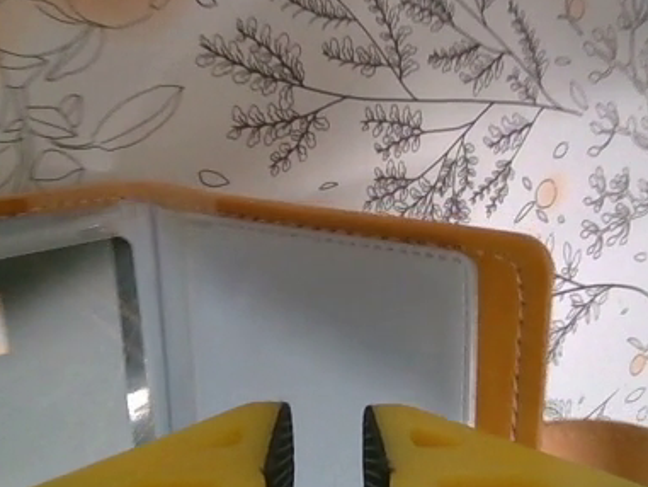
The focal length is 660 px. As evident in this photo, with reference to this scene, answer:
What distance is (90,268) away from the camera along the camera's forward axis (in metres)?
0.122

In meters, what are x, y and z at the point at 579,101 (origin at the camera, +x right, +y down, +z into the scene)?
(0.077, -0.043, 0.198)

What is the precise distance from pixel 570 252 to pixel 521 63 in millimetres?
65

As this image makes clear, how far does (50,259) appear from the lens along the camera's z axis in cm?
11.7

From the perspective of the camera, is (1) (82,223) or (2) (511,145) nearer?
(1) (82,223)

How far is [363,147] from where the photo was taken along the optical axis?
160 mm

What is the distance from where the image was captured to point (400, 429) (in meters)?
0.081

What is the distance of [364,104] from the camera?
0.157 m

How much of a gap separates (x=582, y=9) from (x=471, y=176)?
0.062 metres

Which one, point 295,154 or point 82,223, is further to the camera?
point 295,154

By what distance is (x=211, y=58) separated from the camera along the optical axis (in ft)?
0.440

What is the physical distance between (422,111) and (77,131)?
0.085 meters

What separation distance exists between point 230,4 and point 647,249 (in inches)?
6.88

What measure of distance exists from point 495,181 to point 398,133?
0.038 metres

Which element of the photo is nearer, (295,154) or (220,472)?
(220,472)

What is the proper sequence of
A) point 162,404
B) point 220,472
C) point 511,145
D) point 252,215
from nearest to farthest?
point 220,472 < point 252,215 < point 162,404 < point 511,145

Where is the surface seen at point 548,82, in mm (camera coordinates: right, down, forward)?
(65, -47, 189)

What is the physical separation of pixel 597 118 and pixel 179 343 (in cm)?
14.6

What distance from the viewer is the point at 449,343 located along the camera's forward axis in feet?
0.338

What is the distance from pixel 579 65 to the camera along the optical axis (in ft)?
0.637

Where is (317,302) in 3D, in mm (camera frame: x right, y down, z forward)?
(-1, 10, 114)

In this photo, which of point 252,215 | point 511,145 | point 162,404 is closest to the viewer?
point 252,215

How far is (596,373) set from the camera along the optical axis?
0.767ft
